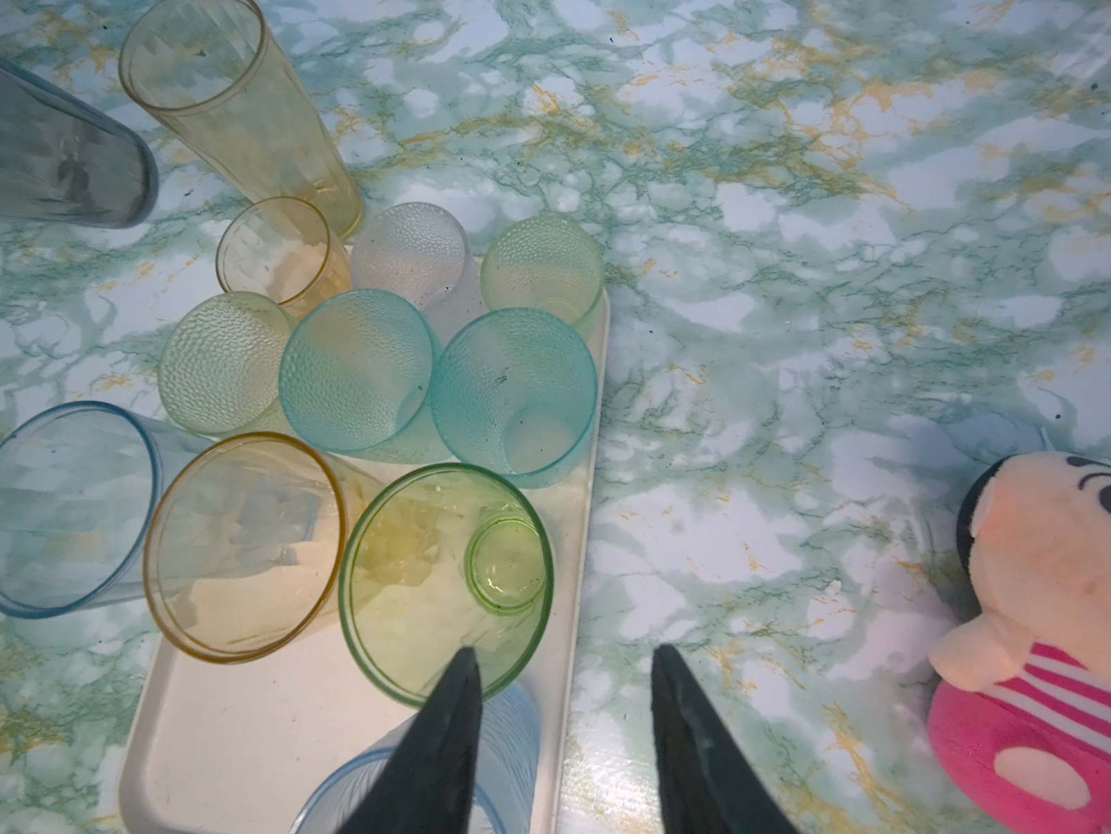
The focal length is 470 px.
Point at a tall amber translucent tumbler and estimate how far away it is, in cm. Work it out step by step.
Location: (204, 64)
Edges: (212, 166), (294, 71)
Size in the image = √((294 − 212)² + (166 − 71)²) = 125 px
Actual size ≈ 7.2 cm
Depth = focal length × actual size ÷ size in the image = 470 × 7.2 ÷ 125 = 27.1 cm
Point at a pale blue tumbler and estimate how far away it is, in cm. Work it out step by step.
Location: (362, 352)
Edges: (279, 385), (432, 373)
Size in the image = √((432 − 279)² + (385 − 373)²) = 153 px
Actual size ≈ 7.6 cm
Depth = focal length × actual size ÷ size in the image = 470 × 7.6 ÷ 153 = 23.3 cm
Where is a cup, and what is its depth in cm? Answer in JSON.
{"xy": [79, 473], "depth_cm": 20.4}
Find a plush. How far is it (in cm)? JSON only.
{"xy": [1061, 737], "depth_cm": 21.5}
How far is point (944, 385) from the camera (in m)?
0.325
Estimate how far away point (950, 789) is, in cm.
26.8
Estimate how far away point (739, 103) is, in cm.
39.3
